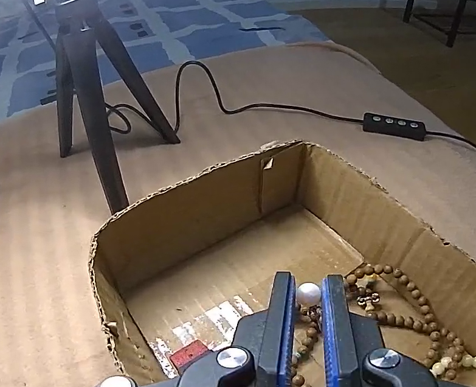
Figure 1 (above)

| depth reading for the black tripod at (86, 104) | 25.1 cm |
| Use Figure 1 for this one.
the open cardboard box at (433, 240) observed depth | 19.9 cm |
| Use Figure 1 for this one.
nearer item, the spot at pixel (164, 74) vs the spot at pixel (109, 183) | the spot at pixel (109, 183) |
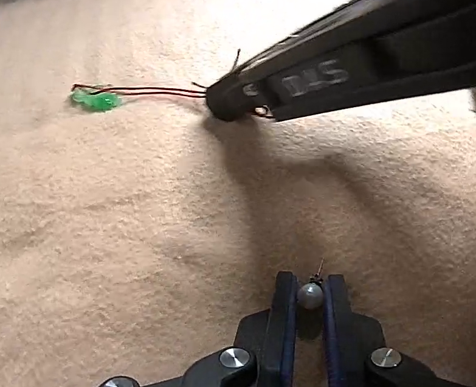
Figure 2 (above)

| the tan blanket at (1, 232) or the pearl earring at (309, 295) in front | the pearl earring |
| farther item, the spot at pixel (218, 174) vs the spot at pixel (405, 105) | the spot at pixel (405, 105) |
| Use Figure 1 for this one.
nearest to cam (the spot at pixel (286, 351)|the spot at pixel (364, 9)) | the spot at pixel (286, 351) |
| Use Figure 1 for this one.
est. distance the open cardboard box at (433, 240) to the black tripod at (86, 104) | 25.0 cm |
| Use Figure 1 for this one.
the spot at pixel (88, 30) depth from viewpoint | 23.4 cm |
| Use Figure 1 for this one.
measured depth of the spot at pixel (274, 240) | 26.7 cm |
